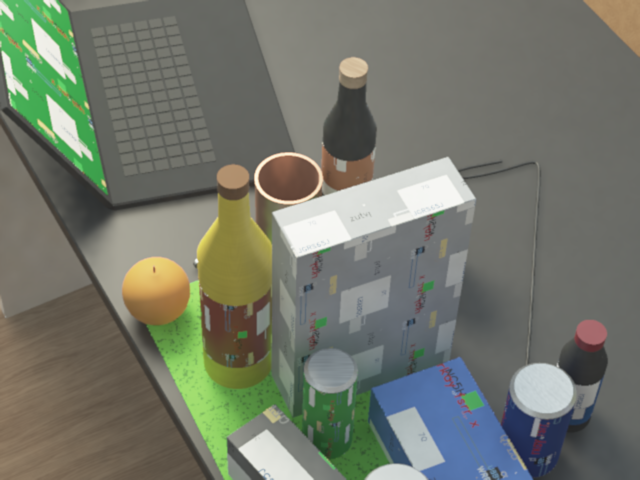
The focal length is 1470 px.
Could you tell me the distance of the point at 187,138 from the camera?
1.80 metres

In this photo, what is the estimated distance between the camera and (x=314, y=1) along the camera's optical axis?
6.502 ft

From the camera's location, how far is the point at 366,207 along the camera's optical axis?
1390 millimetres

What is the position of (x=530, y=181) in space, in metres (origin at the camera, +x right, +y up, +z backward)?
(0.255, 0.071, -1.787)

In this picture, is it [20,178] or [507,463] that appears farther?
[20,178]

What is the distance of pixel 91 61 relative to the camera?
1881 millimetres

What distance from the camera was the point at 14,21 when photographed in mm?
1717

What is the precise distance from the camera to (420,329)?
1.54 meters

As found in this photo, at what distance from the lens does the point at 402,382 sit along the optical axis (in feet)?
4.98

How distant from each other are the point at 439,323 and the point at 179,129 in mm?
457

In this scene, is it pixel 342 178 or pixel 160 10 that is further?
pixel 160 10

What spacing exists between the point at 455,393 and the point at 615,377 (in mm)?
209

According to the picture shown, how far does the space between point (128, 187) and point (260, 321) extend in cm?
32.9

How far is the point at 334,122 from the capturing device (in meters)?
1.62

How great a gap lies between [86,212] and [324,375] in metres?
0.44

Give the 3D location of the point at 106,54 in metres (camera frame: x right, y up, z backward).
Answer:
(-0.274, 0.238, -1.888)
